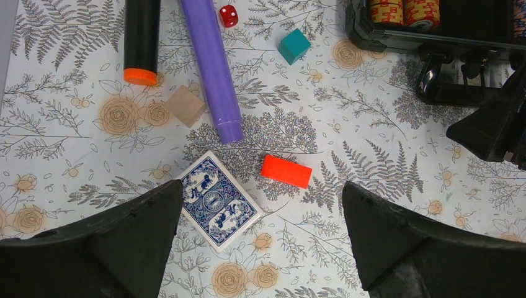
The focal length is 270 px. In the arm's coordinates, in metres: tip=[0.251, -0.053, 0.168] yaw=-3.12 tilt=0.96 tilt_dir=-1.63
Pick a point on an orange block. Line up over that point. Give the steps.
Orange block: pixel (280, 170)
Spot straight below the gripper: (244, 180)
Gap right in the image: about 0.037 m
Gap up in the image: about 0.011 m
Image right, in the arm's axes = (cos(yaw), sin(yaw)) = (cos(-3.12), sin(-3.12)) = (-1.000, -0.022)
Image up, in the arm's axes = (-sin(yaw), cos(yaw)) = (0.022, -1.000)
Move = gap right * image right + gap up * image up = 0.037 * (-1.000, -0.022) + 0.011 * (0.022, -1.000) = (-0.037, -0.012) m
Target = tip + move = (0.251, -0.053) + (-0.037, -0.012) = (0.214, -0.065) m
Length of the move = sqrt((-0.037)^2 + (-0.012)^2) = 0.039 m
Lined up already (within 0.02 m)? 0.039 >= 0.02, so no
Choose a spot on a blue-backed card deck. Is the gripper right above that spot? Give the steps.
Blue-backed card deck: pixel (221, 210)
Spot straight below the gripper: (244, 180)
Gap right in the image: about -0.026 m
Gap up in the image: about -0.032 m
Image right, in the arm's axes = (cos(yaw), sin(yaw)) = (cos(-3.12), sin(-3.12)) = (-1.000, -0.022)
Image up, in the arm's axes = (-sin(yaw), cos(yaw)) = (0.022, -1.000)
Move = gap right * image right + gap up * image up = -0.026 * (-1.000, -0.022) + (-0.032) * (0.022, -1.000) = (0.025, 0.033) m
Target = tip + move = (0.251, -0.053) + (0.025, 0.033) = (0.276, -0.020) m
Length of the move = sqrt(0.025^2 + 0.033^2) = 0.041 m
Lined up (within 0.02 m)? 0.041 >= 0.02, so no
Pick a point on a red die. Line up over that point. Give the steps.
Red die: pixel (231, 20)
Spot straight below the gripper: (244, 180)
Gap right in the image: about -0.020 m
Gap up in the image: about 0.180 m
Image right, in the arm's axes = (cos(yaw), sin(yaw)) = (cos(-3.12), sin(-3.12)) = (-1.000, -0.022)
Image up, in the arm's axes = (-sin(yaw), cos(yaw)) = (0.022, -1.000)
Move = gap right * image right + gap up * image up = -0.020 * (-1.000, -0.022) + 0.180 * (0.022, -1.000) = (0.024, -0.180) m
Target = tip + move = (0.251, -0.053) + (0.024, -0.180) = (0.275, -0.233) m
Length of the move = sqrt(0.024^2 + (-0.180)^2) = 0.182 m
Lined up already (within 0.02 m)? 0.182 >= 0.02, so no
